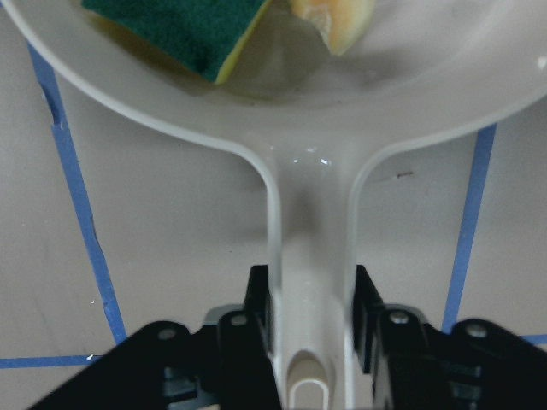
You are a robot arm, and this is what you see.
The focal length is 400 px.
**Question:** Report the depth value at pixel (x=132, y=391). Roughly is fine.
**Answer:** 8 centimetres

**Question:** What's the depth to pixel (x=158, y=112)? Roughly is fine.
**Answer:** 14 centimetres

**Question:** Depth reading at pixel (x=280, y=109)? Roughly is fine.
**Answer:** 18 centimetres

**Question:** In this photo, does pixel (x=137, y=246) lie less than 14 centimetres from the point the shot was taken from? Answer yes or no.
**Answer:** no

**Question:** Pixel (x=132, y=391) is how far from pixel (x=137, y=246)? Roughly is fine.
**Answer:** 17 centimetres

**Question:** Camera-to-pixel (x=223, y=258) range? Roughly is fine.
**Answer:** 25 centimetres

